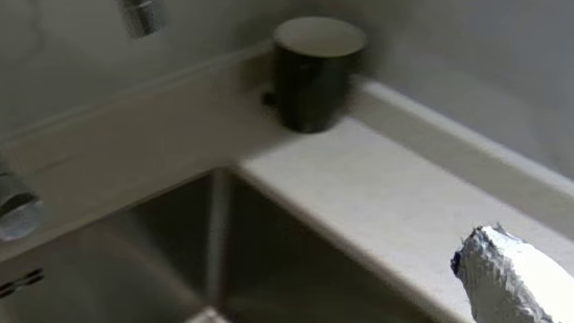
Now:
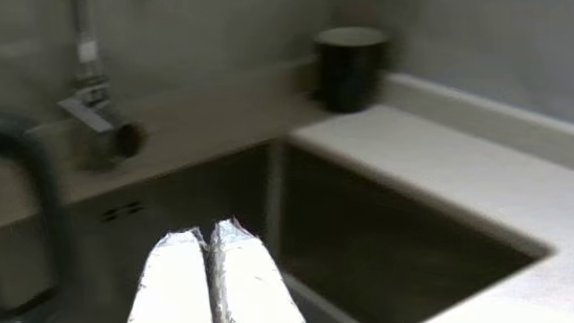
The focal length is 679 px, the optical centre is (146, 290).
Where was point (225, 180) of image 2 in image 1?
[153, 227]
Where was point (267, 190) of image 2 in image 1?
[206, 229]
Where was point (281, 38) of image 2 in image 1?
[228, 24]
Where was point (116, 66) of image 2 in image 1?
[5, 83]
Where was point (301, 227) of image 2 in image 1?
[247, 276]
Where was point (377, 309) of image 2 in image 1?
out of view
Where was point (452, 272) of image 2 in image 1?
out of view
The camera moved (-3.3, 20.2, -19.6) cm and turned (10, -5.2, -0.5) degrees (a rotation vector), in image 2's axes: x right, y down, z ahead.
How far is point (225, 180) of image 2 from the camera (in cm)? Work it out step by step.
Same point in image 1: (153, 227)
Lens distortion: small
Corrected for the turn = (153, 227) rotated by (-10, 5.2, 0.5) degrees = (215, 346)
Disparity in y = 346 - 180 = 166 px
Pixels from centre = 346 - 290 = 56 px
Depth = (focal length × move down - pixels from centre × move ahead) / disparity = (679 × 20.2 - 56 × (-19.6)) / 166 = (13715.8 - (-1097.6)) / 166 = 14813.4 / 166 = 89.2 cm
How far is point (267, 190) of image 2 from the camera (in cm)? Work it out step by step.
Same point in image 1: (206, 229)
Lens distortion: small
Corrected for the turn = (206, 229) rotated by (-10, 5.2, 0.5) degrees = (269, 349)
Disparity in y = 349 - 190 = 159 px
Pixels from centre = 349 - 290 = 59 px
Depth = (focal length × move down - pixels from centre × move ahead) / disparity = (679 × 20.2 - 59 × (-19.6)) / 159 = (13715.8 - (-1156.4)) / 159 = 14872.2 / 159 = 93.5 cm
